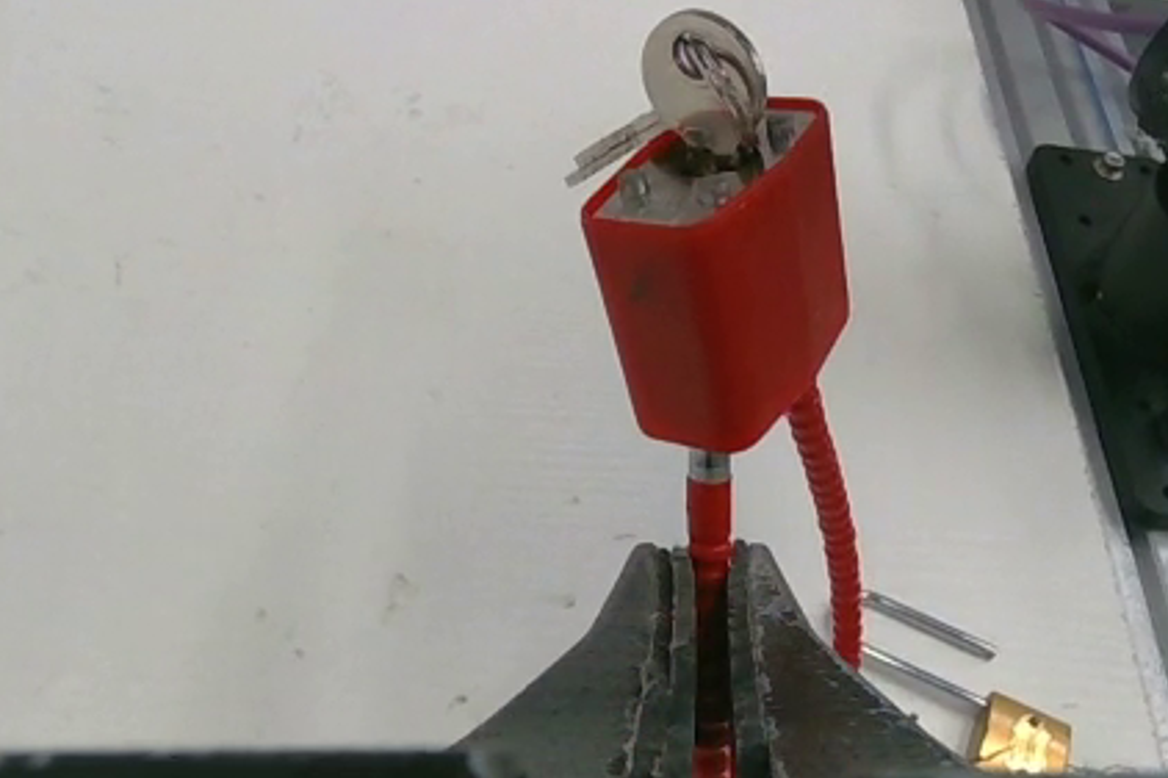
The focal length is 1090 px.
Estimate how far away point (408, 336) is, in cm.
37.6
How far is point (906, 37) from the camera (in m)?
0.53
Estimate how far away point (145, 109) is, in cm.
41.7
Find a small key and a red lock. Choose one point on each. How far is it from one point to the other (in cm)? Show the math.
Small key: pixel (698, 62), depth ≈ 11.2 cm
Red lock: pixel (729, 297), depth ≈ 11.6 cm
Difference across the image ≈ 2.4 cm
Depth difference = 11.6 - 11.2 = 0.4 cm
Total distance = √(difference across the image² + depth difference²) = √(2.4² + 0.4²) = 2.4 cm
